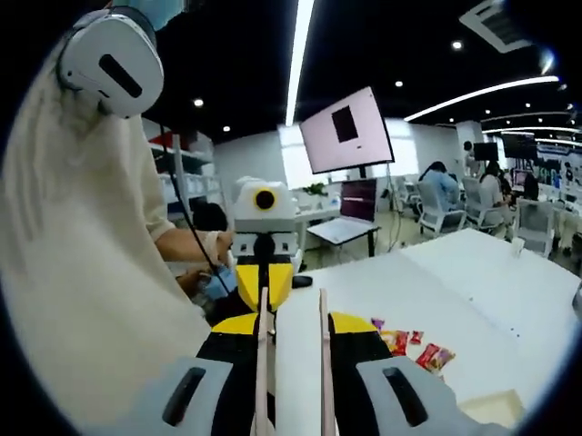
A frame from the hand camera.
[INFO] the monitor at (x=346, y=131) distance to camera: 83 centimetres
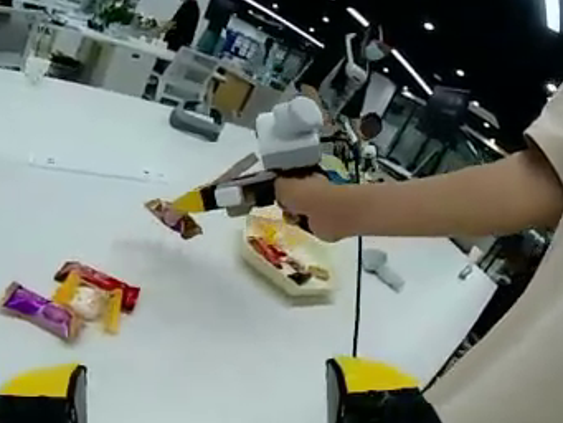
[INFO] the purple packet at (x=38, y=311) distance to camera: 26 centimetres
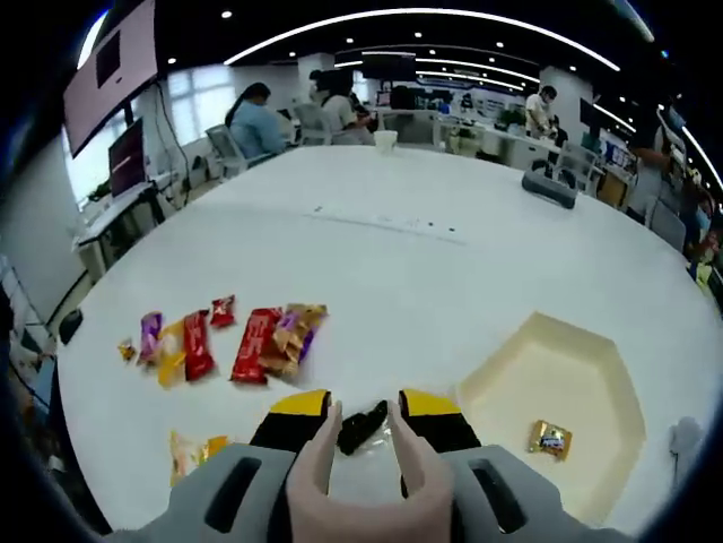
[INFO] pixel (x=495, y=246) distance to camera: 31 centimetres
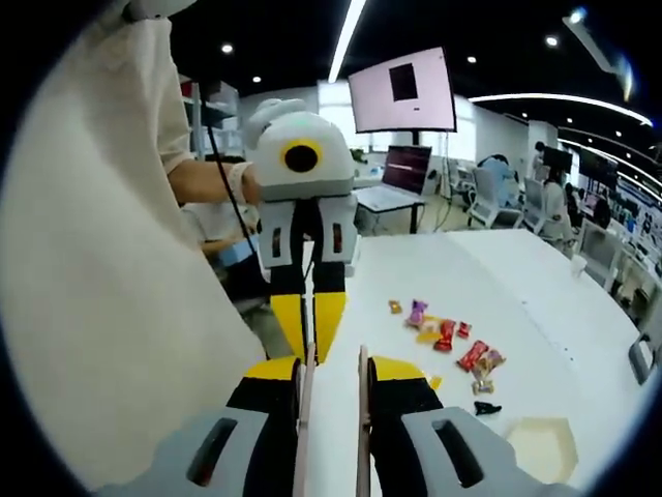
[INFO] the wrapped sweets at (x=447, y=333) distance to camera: 38 centimetres
